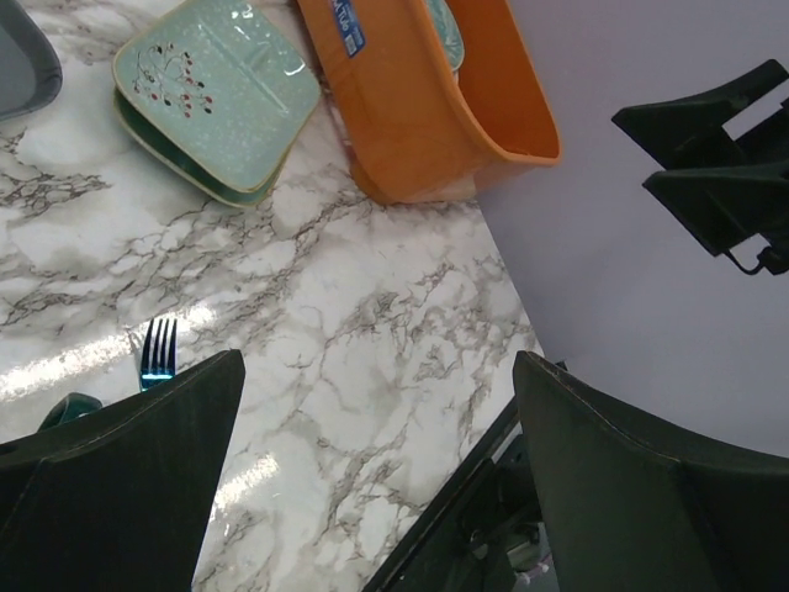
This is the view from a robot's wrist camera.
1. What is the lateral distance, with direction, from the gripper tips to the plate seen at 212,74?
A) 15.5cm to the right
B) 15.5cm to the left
B)
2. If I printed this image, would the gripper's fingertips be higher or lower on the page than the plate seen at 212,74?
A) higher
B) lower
B)
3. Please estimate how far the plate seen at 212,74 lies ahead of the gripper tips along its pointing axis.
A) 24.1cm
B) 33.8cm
B)
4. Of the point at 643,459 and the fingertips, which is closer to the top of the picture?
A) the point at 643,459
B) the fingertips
B)
